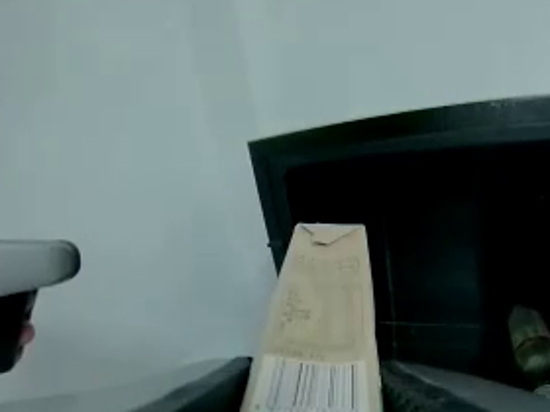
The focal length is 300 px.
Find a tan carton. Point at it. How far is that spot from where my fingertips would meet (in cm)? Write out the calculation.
Where the fingertips would meet: at (299, 362), depth: about 10.7 cm
Tan carton: at (319, 328), depth: about 10.0 cm
Forward = object depth - fingertip depth = 10.0 - 10.7 = -0.7 cm
Right of the fingertips: about 0.8 cm
Down from the fingertips: about -1.6 cm
Straight-line distance = sqrt(forward^2 + right^2 + down^2) = sqrt((-0.7)^2 + 0.8^2 + (-1.6)^2) = 1.9 cm
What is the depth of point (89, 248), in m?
0.43
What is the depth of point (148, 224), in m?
0.53
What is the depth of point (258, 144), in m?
0.29
